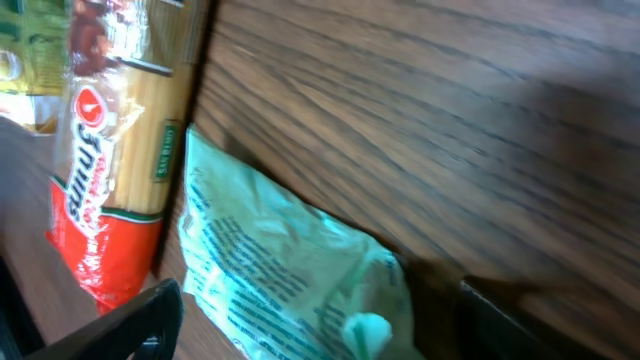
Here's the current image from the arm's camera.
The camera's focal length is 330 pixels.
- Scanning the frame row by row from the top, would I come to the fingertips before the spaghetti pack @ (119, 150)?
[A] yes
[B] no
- [B]
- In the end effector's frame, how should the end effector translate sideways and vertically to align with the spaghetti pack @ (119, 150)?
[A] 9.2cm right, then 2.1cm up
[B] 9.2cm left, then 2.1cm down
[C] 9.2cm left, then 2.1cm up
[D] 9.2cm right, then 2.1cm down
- [C]
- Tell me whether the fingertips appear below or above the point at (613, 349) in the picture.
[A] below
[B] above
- [B]
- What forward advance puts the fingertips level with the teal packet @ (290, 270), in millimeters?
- 8mm
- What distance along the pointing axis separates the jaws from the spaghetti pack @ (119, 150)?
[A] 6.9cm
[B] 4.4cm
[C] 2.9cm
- [A]
